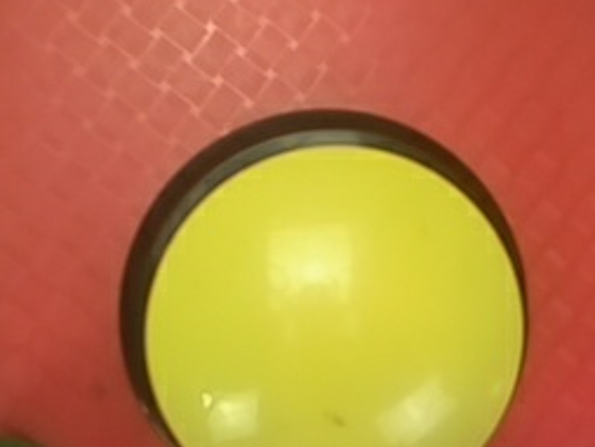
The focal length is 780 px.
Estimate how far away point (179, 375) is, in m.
0.136
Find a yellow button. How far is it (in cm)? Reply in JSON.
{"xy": [335, 311], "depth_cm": 13.7}
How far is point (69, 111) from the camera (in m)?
0.167
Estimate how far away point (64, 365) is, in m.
0.169
